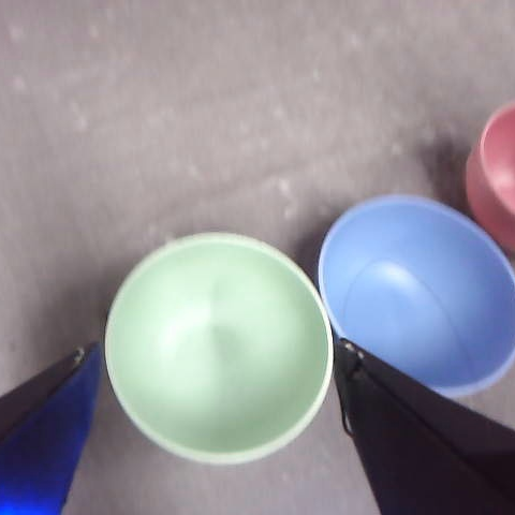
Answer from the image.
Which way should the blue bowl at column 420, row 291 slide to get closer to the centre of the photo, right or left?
Left
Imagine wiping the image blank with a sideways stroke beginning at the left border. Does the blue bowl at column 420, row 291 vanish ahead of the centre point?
No
